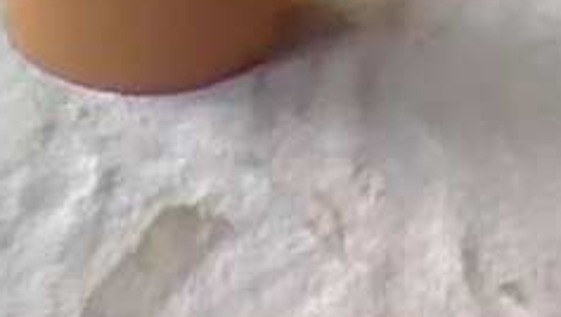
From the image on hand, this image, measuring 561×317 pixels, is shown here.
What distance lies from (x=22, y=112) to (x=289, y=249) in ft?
0.32

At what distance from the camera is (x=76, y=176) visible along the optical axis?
388 millimetres

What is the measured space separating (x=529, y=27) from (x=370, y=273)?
0.463 ft

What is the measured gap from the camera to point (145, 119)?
413 millimetres

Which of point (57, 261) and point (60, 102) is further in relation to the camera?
point (60, 102)

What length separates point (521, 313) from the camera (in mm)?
358

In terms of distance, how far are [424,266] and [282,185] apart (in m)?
0.05

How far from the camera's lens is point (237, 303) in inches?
13.87

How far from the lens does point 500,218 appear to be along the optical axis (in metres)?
0.39

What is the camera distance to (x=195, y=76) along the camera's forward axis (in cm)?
43.4

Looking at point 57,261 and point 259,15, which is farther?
point 259,15

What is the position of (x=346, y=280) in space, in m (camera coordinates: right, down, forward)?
(0.017, 0.032, 0.362)

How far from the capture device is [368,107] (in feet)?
1.40

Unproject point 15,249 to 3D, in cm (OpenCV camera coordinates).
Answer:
(-7.0, 2.4, 36.3)

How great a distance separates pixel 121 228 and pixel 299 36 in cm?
10.7

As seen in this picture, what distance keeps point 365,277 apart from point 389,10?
0.14 m

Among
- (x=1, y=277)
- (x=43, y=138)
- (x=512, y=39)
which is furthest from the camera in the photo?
(x=512, y=39)

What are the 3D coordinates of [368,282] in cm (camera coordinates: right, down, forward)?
(2.3, 3.3, 36.3)

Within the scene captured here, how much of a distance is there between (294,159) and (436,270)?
5.7cm

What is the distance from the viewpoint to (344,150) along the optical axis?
40.8 centimetres

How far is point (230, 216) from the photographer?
1.247ft

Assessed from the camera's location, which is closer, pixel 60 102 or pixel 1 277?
pixel 1 277

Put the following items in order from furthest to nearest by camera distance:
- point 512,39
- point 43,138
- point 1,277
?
point 512,39 → point 43,138 → point 1,277
